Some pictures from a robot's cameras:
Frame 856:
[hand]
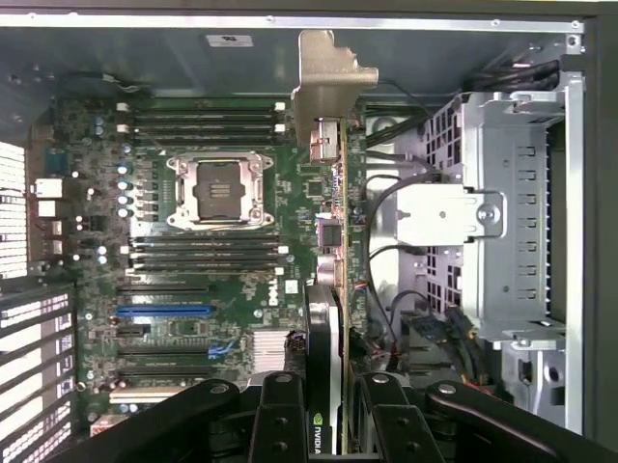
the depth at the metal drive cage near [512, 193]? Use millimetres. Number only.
300

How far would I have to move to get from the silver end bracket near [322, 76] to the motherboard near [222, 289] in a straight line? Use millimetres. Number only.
285

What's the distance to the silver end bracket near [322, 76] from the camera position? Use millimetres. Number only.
123

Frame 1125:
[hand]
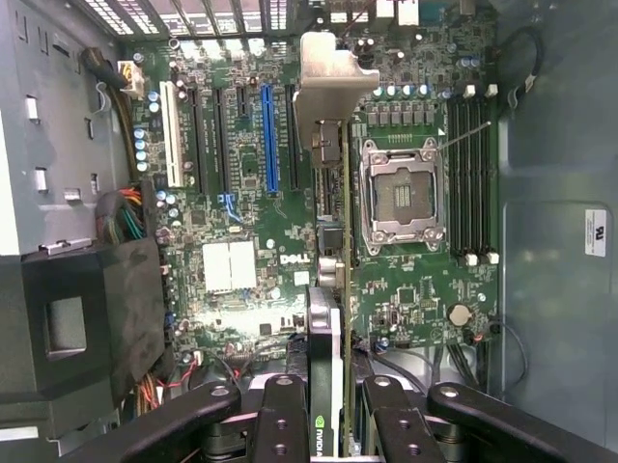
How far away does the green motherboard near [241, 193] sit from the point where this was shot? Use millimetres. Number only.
334

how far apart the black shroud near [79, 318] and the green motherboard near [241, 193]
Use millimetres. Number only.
166

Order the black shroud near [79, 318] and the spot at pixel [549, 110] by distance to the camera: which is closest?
black shroud near [79, 318]

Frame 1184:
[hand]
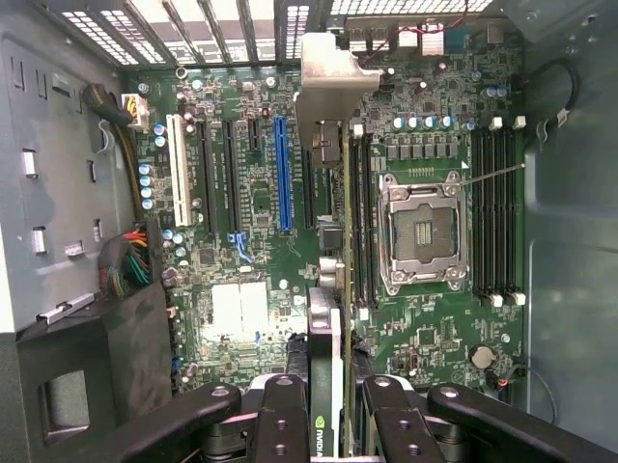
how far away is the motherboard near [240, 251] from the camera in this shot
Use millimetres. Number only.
303

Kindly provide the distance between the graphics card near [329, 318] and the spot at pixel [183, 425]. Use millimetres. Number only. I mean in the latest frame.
65

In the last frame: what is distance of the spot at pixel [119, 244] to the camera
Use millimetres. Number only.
252

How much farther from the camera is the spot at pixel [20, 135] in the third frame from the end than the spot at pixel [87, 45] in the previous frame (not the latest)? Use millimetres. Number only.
54

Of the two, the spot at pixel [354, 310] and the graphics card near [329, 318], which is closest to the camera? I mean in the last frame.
graphics card near [329, 318]

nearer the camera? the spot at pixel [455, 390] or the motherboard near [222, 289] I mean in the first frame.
spot at pixel [455, 390]

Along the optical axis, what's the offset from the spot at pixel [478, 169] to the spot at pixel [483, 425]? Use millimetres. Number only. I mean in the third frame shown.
-230

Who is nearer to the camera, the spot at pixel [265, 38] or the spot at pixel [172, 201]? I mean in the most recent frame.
spot at pixel [265, 38]

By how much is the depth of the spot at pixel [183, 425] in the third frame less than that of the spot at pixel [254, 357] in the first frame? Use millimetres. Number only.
287

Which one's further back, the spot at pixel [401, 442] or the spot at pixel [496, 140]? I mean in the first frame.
spot at pixel [496, 140]

